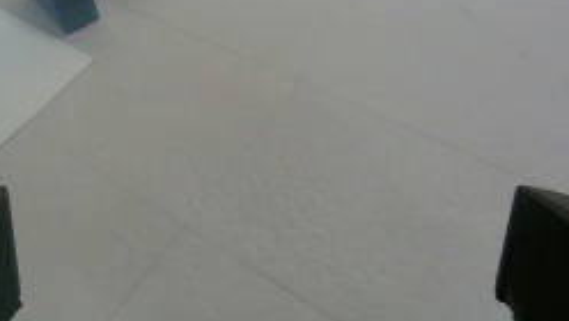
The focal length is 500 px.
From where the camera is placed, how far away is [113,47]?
25.4 centimetres

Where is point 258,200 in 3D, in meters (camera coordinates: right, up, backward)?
(-0.011, -0.016, -0.205)

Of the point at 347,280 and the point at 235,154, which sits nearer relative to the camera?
the point at 347,280

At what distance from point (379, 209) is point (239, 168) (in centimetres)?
5.9

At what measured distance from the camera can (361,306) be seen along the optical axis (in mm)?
182

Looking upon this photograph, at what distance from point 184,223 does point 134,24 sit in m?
0.127

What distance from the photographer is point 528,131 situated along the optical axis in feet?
0.749

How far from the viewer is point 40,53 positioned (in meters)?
0.250

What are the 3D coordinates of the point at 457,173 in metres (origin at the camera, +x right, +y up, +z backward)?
(0.069, -0.005, -0.216)

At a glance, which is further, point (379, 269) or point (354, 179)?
point (354, 179)

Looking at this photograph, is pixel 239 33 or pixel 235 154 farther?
pixel 239 33

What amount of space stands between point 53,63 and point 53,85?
0.054ft

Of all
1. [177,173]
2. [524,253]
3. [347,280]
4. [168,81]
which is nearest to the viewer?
[524,253]

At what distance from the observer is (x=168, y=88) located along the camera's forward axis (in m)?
0.239

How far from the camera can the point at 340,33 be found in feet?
0.859

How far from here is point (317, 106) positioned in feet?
0.768

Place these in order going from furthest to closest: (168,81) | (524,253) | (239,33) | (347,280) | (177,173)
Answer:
1. (239,33)
2. (168,81)
3. (177,173)
4. (347,280)
5. (524,253)

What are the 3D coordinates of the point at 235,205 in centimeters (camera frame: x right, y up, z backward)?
(-2.1, -1.8, -20.3)

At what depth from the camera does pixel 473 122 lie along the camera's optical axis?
0.231 m

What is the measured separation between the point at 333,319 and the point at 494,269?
2.43 inches

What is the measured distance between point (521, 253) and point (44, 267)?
0.542ft

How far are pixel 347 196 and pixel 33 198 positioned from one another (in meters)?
0.133

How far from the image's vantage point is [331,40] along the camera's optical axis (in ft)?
0.850
